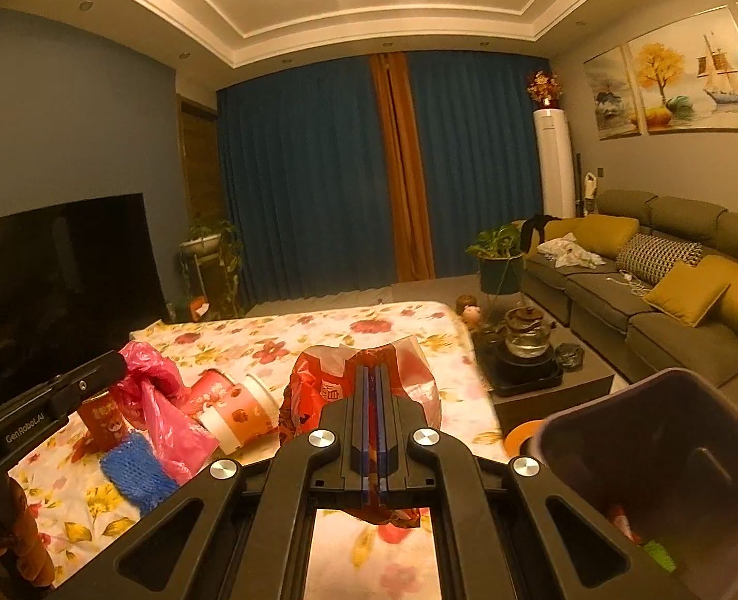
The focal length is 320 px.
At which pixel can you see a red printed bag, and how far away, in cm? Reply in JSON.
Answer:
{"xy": [315, 379], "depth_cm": 13.7}

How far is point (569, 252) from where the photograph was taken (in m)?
1.884

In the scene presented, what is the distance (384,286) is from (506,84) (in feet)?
8.392

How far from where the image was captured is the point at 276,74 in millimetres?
2615

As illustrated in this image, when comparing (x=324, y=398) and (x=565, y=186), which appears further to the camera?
(x=565, y=186)

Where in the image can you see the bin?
(683, 456)

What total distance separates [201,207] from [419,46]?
2.617 m

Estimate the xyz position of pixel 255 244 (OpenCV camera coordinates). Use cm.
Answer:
(-118.4, -57.5, 315.5)

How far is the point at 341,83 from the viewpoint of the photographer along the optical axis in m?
2.654

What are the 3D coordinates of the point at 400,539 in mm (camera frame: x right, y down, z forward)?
(24, 184, 195)

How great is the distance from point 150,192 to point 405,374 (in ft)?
7.767

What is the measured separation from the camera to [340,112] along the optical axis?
9.021 ft

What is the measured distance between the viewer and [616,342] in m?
1.247

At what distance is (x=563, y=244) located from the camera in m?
1.993

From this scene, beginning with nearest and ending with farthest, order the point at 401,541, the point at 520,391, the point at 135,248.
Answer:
1. the point at 401,541
2. the point at 520,391
3. the point at 135,248

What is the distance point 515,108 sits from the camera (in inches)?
103.08

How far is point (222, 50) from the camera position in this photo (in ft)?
6.360

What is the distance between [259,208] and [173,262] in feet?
4.099

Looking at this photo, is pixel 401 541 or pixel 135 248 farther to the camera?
pixel 135 248
